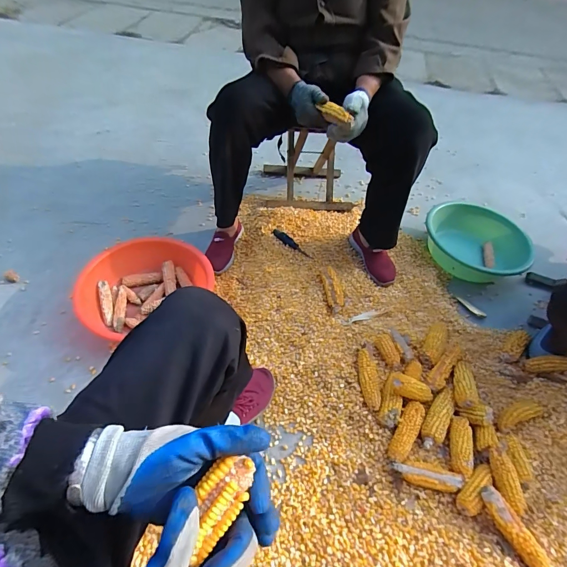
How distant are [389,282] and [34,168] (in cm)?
143.2

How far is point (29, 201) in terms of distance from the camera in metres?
1.293

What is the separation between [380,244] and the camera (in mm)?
1085

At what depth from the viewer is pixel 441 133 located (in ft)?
5.612

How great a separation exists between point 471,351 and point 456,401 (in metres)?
0.196

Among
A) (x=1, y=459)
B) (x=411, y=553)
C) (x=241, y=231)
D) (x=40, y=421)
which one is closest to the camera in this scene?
(x=1, y=459)

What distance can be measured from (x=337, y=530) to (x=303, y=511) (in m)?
0.073

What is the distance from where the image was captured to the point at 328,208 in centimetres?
132.9

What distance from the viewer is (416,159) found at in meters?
0.884

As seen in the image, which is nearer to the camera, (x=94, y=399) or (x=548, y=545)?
(x=94, y=399)

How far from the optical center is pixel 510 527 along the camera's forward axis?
2.214 ft

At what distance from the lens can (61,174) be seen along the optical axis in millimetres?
1376

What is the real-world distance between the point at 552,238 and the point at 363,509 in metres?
1.194

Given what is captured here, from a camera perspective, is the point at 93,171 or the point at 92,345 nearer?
the point at 92,345

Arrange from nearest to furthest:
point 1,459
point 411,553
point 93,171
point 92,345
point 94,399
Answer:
point 1,459
point 94,399
point 411,553
point 92,345
point 93,171

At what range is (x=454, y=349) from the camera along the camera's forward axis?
3.116 feet

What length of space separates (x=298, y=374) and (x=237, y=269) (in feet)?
1.270

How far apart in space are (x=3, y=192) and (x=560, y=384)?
6.399ft

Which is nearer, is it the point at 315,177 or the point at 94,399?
the point at 94,399

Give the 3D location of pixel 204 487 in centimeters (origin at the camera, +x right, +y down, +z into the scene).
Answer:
(-6.6, 17.2, 29.8)

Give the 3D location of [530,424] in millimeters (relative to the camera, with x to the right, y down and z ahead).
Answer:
(579, 330, 827)

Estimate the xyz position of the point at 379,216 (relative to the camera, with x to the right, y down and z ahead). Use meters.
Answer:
(0.287, -0.201, 1.049)

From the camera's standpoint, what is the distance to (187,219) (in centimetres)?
124.9
